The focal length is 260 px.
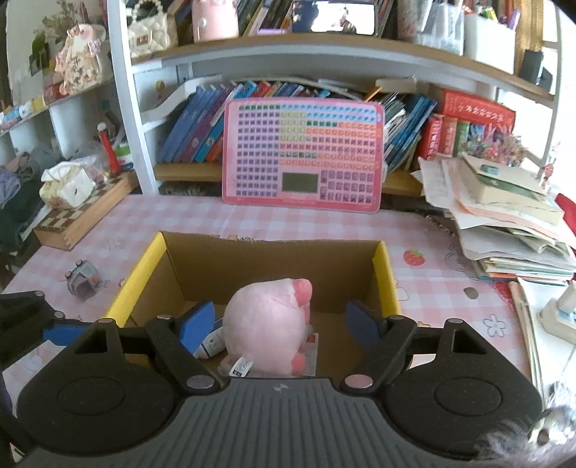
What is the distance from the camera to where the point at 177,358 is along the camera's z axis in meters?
0.06

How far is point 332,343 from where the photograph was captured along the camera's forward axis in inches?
11.57

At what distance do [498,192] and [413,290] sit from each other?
22.7cm

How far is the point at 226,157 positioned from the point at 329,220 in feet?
0.79

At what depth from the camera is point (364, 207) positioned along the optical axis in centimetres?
50.3

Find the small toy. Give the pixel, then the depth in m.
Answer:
(82, 283), 0.332 m

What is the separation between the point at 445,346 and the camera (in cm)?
6.6

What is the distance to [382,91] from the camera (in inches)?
18.46

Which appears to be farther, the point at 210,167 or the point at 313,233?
the point at 210,167

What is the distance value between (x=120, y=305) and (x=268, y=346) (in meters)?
0.14

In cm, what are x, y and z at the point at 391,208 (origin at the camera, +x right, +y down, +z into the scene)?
(23.9, -6.6, 52.9)

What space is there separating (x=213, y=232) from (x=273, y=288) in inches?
11.31

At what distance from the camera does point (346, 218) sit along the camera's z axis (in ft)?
1.63

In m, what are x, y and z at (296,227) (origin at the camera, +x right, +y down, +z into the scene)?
(0.032, -0.022, 0.477)

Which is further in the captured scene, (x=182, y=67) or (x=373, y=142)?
(x=182, y=67)

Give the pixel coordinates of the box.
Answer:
[387,277]

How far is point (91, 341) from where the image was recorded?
6.7cm

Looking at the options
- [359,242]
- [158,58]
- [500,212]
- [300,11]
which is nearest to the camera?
[359,242]

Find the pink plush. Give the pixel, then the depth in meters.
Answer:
[268, 326], 0.198 meters

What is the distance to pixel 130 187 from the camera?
0.63 m
